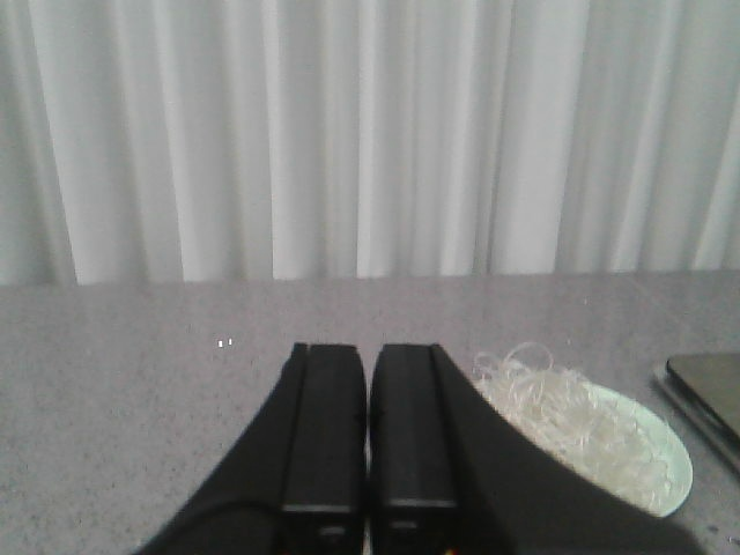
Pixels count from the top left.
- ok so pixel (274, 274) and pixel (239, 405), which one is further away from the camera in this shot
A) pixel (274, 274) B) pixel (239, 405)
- A
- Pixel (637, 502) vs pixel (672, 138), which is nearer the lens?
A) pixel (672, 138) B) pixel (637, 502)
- B
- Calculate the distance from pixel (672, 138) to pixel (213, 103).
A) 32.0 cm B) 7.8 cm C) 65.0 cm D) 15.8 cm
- C
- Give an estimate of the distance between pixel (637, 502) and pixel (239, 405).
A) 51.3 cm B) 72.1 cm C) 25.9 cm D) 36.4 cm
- D
